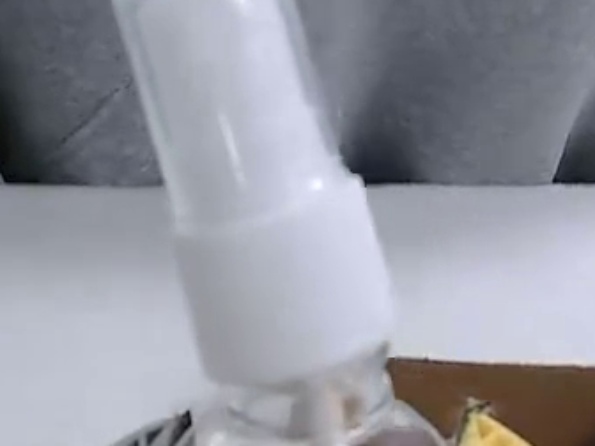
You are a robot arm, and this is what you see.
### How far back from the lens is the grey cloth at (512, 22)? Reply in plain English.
The distance between the lens and the grey cloth at (512, 22) is 15.5 in.

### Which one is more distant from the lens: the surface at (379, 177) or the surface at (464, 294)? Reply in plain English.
Comparing the surface at (464, 294) and the surface at (379, 177), the more distant object is the surface at (379, 177).

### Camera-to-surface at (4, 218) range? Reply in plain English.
The z-distance from the camera to the surface at (4, 218) is 16.1 in.

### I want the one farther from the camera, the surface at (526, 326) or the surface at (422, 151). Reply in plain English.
Of the pair the surface at (526, 326) and the surface at (422, 151), the one farther out is the surface at (422, 151).

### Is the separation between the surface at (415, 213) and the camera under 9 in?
No.

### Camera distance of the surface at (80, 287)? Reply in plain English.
The camera depth at the surface at (80, 287) is 14.8 in.

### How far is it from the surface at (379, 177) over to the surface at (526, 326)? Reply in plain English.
Taking depth into account, the surface at (379, 177) and the surface at (526, 326) are 5.0 in apart.

